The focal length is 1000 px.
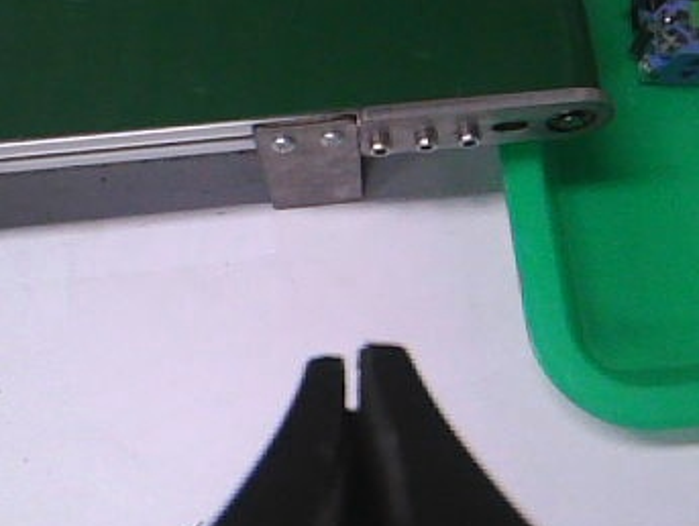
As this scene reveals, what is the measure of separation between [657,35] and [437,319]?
0.431ft

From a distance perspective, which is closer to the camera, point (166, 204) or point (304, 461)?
point (304, 461)

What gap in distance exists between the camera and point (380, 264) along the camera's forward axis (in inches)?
14.32

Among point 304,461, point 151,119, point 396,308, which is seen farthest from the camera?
point 396,308

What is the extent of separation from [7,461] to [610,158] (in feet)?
0.779

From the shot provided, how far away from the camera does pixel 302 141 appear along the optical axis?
0.314 metres

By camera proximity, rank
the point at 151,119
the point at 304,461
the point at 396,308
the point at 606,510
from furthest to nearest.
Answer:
1. the point at 396,308
2. the point at 606,510
3. the point at 151,119
4. the point at 304,461

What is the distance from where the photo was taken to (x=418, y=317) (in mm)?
357

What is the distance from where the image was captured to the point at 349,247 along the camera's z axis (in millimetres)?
366

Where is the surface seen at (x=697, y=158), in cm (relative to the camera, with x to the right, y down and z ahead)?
(13.0, -3.9, 37.4)

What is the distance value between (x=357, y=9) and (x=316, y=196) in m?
0.072

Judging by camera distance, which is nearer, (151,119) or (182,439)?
(151,119)

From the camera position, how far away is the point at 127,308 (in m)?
0.359

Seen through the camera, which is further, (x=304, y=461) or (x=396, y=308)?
(x=396, y=308)

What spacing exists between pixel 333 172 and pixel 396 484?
259 mm

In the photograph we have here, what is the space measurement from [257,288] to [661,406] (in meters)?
0.141

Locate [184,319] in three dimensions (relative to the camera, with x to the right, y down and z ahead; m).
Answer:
(-0.058, 0.019, 0.358)

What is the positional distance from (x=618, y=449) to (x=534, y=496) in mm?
32

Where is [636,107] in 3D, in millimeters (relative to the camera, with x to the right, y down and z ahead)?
(110, -60, 381)

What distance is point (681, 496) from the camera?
0.336 meters

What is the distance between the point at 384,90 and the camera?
31.1cm

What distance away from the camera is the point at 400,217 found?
369 mm

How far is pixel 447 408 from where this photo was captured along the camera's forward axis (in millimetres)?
347
